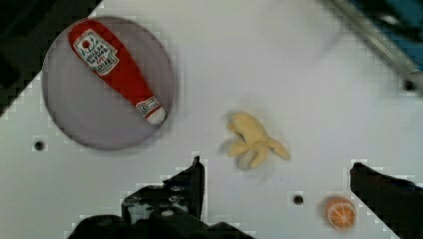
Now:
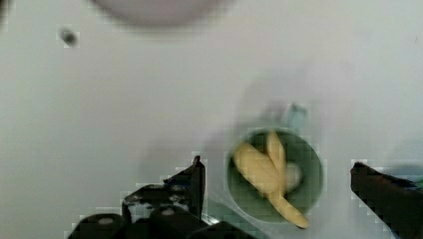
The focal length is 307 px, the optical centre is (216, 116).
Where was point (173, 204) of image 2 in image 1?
on the gripper
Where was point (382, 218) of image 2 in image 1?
on the gripper
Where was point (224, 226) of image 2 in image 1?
on the gripper
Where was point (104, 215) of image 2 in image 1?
on the gripper
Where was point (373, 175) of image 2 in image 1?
on the gripper
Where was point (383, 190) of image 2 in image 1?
on the gripper
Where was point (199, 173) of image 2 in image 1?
on the gripper
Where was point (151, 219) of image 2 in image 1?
on the gripper
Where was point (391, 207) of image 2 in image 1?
on the gripper
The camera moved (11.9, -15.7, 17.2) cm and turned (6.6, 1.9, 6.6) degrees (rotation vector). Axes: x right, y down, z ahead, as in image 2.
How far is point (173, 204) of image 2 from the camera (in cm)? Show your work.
Match in image 1: it moves with the camera, so can't triangulate
Depth by eye ≈ 10.7 cm
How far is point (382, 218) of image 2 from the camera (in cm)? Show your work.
Match in image 1: it moves with the camera, so can't triangulate
Depth by eye ≈ 14.0 cm
